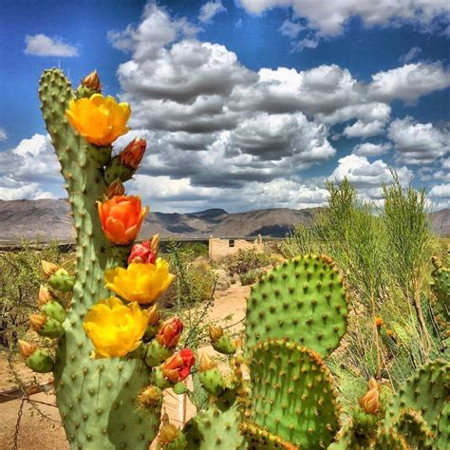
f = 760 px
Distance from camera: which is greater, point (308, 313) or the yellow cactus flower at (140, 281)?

I'd go with point (308, 313).

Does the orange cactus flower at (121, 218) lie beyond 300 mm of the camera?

Yes.

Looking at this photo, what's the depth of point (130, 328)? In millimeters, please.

Somewhere near 809 mm.

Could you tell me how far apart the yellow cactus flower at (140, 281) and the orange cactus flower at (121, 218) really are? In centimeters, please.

Straight line: 7.4 cm.

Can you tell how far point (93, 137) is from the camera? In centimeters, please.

Roughly 87.9 cm from the viewpoint.

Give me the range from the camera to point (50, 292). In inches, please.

Maybe 36.1 in.

